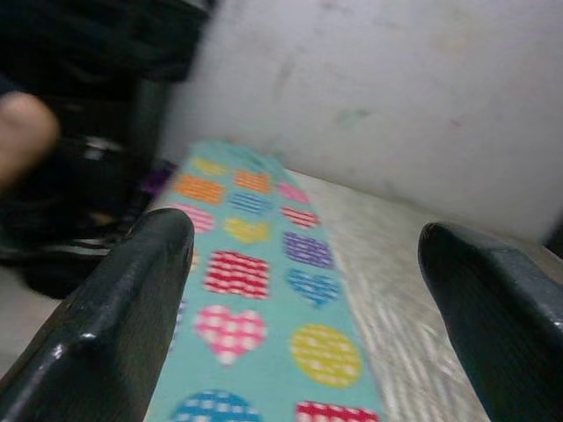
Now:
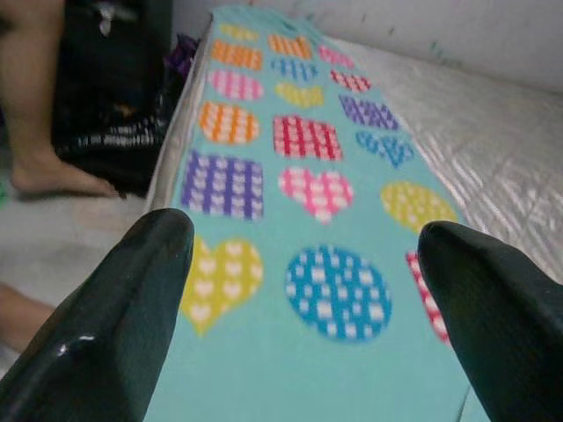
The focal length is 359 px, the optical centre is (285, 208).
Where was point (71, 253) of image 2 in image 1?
[3, 362]
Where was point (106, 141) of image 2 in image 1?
[71, 250]
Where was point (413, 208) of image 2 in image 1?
[320, 353]
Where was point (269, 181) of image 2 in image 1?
[187, 317]
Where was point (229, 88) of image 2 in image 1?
hidden
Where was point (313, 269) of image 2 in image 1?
[199, 416]
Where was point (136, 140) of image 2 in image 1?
[97, 252]
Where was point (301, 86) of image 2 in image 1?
[250, 221]
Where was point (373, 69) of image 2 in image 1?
[327, 204]
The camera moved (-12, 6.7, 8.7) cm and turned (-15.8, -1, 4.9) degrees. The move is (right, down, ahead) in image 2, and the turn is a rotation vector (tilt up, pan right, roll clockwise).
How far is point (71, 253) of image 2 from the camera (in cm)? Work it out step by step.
In image 1: (3, 362)
Lens distortion: small
Corrected for the turn = (3, 362) rotated by (15.8, 1, -4.9) degrees = (44, 274)
Shift in x = 44 - 71 = -27 px
Pixels from centre = 44 - 285 = -241 px
Depth = (focal length × move right - pixels from centre × move ahead) / shift = (359 × (-12) - (-241) × 8.7) / (-27) = (-4308 - (-2096.7)) / (-27) = -2211.3 / (-27) = 81.9 cm
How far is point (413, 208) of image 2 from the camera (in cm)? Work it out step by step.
In image 1: (320, 353)
Lens distortion: small
Corrected for the turn = (320, 353) rotated by (15.8, 1, -4.9) degrees = (331, 244)
Shift in x = 331 - 413 = -82 px
Pixels from centre = 331 - 285 = 46 px
Depth = (focal length × move right - pixels from centre × move ahead) / shift = (359 × (-12) - 46 × 8.7) / (-82) = (-4308 - 400.2) / (-82) = -4708.2 / (-82) = 57.4 cm
